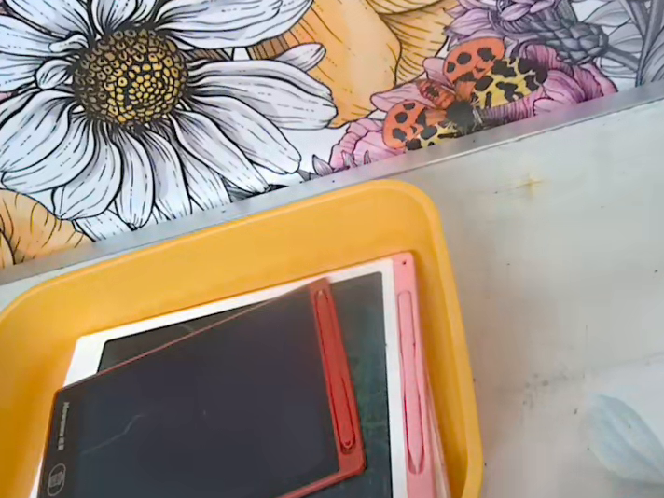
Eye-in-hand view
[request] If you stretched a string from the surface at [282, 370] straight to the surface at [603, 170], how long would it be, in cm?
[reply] 28.1 centimetres
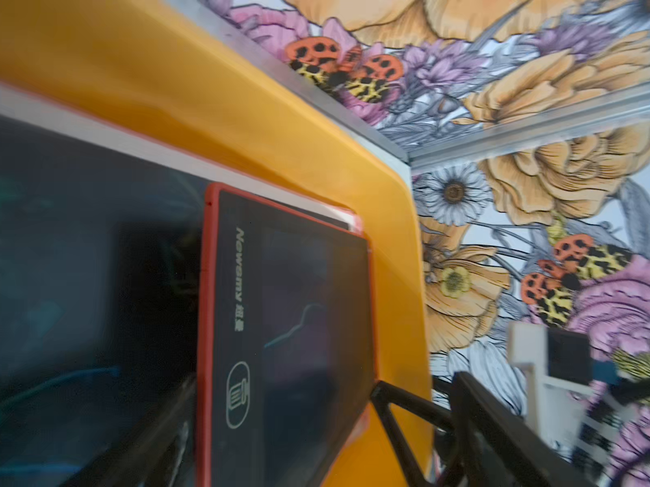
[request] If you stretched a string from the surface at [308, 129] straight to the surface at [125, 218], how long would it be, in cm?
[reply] 9.8 centimetres
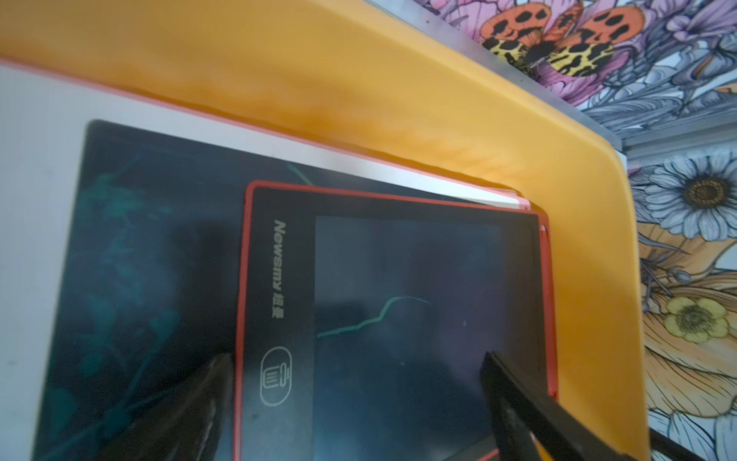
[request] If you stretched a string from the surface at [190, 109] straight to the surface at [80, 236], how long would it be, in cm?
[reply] 5.4 centimetres
